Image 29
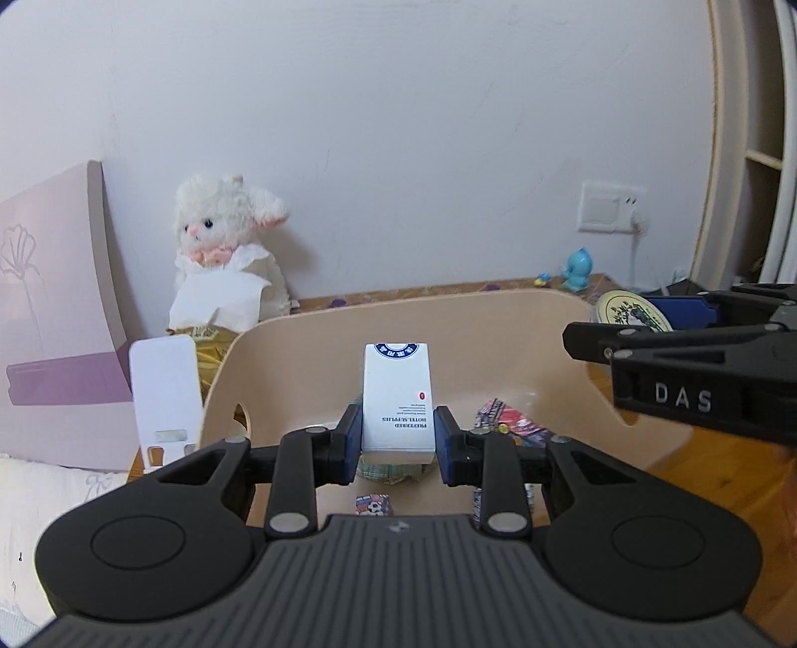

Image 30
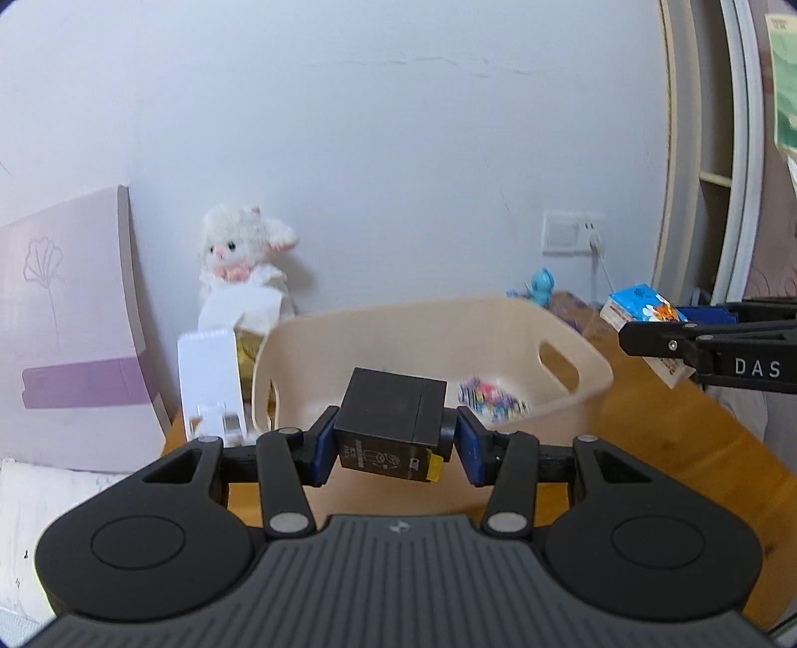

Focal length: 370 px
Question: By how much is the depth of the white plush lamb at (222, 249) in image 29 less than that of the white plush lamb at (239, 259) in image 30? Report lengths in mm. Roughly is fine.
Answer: 89 mm

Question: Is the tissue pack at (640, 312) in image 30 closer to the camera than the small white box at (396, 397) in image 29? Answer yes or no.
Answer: No

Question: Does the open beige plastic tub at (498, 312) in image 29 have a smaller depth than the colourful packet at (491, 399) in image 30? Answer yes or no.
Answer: Yes

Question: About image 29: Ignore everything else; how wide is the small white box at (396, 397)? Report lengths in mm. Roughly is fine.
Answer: 29 mm

